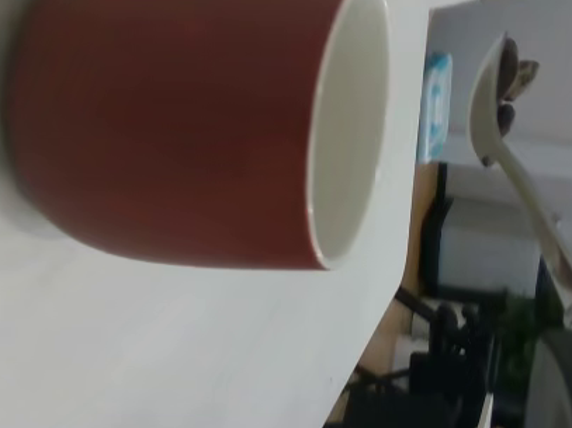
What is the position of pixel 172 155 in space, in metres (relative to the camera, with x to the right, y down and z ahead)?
(-0.027, -0.014, 0.202)

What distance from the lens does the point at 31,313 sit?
0.863 ft

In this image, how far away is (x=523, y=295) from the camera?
6.112 metres

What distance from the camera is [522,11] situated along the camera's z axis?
152.2cm

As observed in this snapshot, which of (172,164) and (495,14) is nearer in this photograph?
(172,164)

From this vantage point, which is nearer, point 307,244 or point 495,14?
point 307,244

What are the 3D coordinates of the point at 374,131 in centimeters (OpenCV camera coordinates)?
(2.7, -2.5, 25.8)

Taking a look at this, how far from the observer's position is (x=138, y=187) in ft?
0.688

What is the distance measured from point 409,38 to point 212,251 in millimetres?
506

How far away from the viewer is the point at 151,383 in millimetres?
348

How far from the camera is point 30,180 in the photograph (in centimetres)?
22.4

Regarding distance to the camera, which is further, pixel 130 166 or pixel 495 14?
pixel 495 14

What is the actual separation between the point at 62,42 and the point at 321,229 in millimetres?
79

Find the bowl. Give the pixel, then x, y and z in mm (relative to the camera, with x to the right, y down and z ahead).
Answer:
(187, 103), at (-23, -26, 198)

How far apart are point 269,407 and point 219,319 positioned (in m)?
0.117

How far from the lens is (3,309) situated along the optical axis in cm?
25.0

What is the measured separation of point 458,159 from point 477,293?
187.19 inches

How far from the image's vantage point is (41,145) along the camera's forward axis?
21.6 cm
